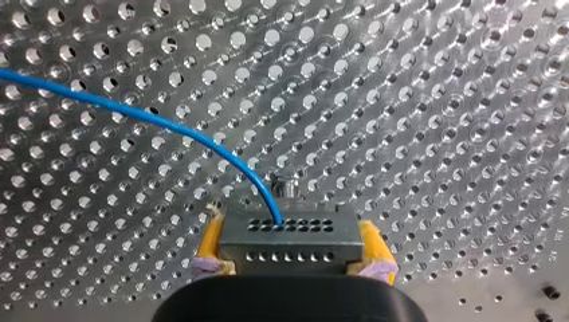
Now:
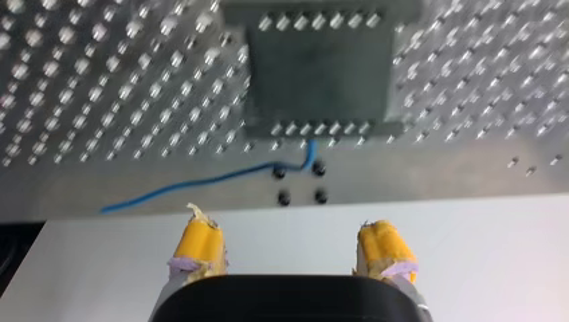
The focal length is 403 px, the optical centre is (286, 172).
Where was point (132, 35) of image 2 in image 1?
[138, 204]
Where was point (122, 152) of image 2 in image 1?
[116, 296]
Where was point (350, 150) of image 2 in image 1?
hidden
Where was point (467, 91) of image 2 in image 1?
[413, 245]
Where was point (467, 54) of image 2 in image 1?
[409, 217]
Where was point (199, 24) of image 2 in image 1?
[194, 196]
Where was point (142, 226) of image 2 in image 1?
out of view
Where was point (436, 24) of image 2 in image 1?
[381, 196]
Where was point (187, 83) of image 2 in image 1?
[180, 239]
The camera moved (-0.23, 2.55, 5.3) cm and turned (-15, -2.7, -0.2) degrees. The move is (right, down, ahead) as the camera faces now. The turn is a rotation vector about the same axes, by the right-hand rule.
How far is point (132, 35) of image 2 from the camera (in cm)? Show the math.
In image 1: (138, 204)
Lens distortion: small
Without the rotation = (138, 204) rotated by (15, 2.7, 0.2) degrees = (157, 97)
Parallax in y = 97 − 35 = 62 px
Pixels from centre = 97 − 172 = -75 px
Depth = (focal length × move down − pixels from centre × move ahead) ÷ parallax = (403 × 2.55 − (-75) × 5.3) ÷ 62 = (1027.65 − (-397.5)) ÷ 62 = 1425.15 ÷ 62 = 23.0 cm
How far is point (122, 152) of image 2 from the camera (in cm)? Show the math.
In image 1: (116, 296)
Lens distortion: small
Without the rotation = (116, 296) rotated by (15, 2.7, 0.2) degrees = (145, 185)
Parallax in y = 185 − 152 = 33 px
Pixels from centre = 185 − 172 = 13 px
Depth = (focal length × move down − pixels from centre × move ahead) ÷ parallax = (403 × 2.55 − 13 × 5.3) ÷ 33 = (1027.65 − 68.9) ÷ 33 = 958.75 ÷ 33 = 29.1 cm
